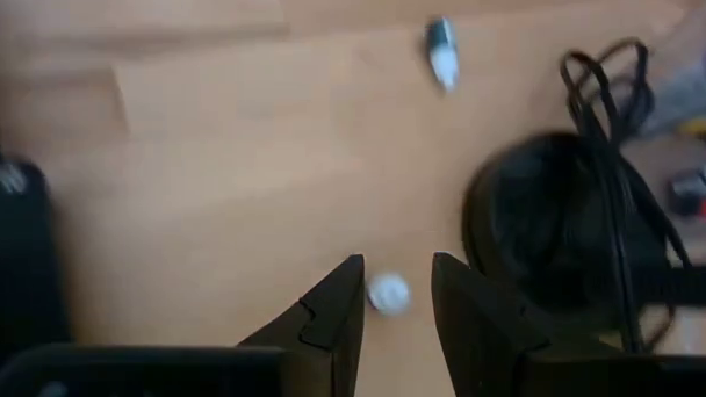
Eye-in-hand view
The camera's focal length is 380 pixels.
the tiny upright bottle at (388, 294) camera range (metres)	0.209
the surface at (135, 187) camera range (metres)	0.204
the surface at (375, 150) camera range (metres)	0.243
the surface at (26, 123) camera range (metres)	0.199
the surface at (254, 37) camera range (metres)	0.244
